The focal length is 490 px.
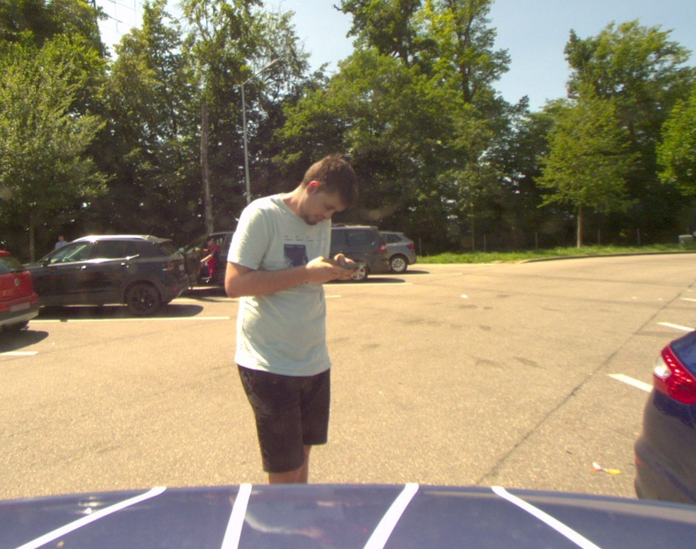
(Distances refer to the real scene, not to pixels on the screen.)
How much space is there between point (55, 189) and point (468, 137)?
2206 centimetres

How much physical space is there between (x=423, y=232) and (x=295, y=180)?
1130 cm

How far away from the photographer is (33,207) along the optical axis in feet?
45.2

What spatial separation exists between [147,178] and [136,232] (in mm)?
2627

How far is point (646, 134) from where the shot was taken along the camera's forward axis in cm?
4324

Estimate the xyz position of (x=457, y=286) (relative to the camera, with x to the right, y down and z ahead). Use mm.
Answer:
(2907, 291, 14932)

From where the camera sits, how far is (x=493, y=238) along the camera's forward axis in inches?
1430

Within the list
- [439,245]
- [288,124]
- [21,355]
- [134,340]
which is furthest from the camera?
[439,245]

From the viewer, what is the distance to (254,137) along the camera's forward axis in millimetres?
29118

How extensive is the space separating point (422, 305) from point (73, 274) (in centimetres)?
733

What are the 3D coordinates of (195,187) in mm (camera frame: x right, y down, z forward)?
(-8522, -4835, 25808)

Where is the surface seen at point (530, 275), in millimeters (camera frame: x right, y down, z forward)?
(5761, -51, 17913)

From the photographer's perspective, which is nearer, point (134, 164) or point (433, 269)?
point (433, 269)

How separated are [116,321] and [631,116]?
46481mm

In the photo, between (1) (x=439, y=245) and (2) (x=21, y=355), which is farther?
(1) (x=439, y=245)

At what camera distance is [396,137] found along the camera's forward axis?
28.3 meters

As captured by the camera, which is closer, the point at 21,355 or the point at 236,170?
the point at 21,355

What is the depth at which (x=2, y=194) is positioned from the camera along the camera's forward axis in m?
14.8

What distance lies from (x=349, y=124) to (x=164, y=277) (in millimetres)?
23179

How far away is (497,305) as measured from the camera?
11233mm

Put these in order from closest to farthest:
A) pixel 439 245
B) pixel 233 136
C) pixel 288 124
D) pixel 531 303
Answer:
1. pixel 531 303
2. pixel 288 124
3. pixel 233 136
4. pixel 439 245

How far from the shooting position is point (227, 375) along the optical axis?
6.39 feet

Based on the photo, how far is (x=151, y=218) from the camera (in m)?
22.9
